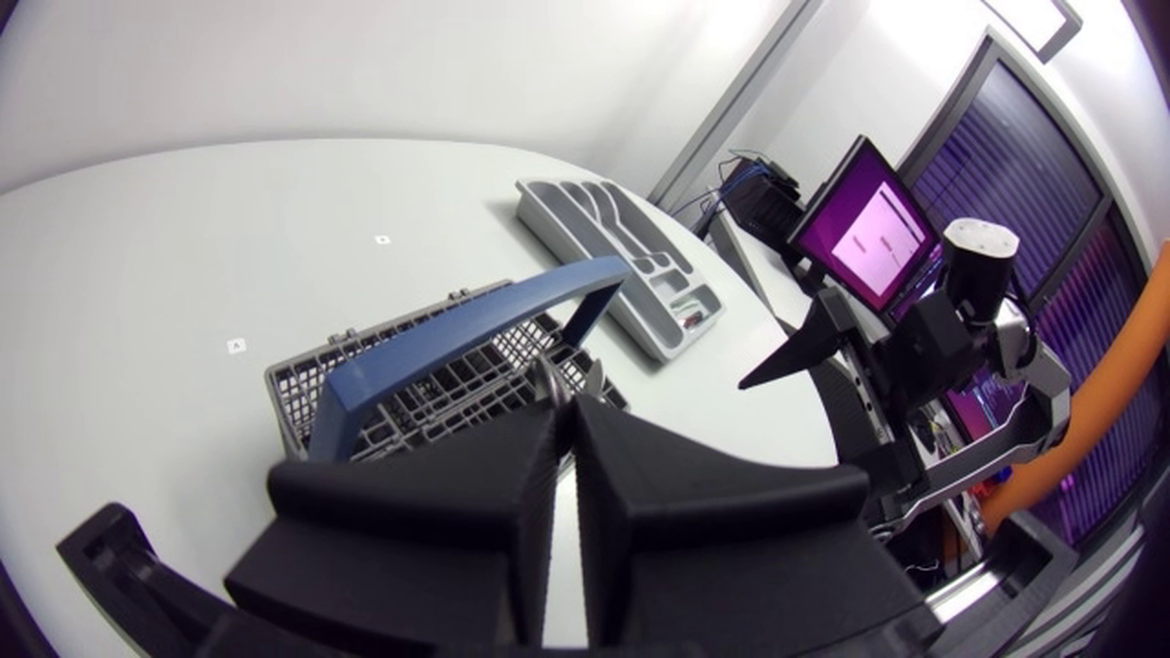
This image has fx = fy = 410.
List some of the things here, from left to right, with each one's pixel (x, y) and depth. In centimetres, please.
1. gray dishwasher cutlery basket: [494, 403]; 25.4 cm
2. gray cutlery tray: [668, 306]; 62.2 cm
3. computer monitor: [863, 227]; 114.5 cm

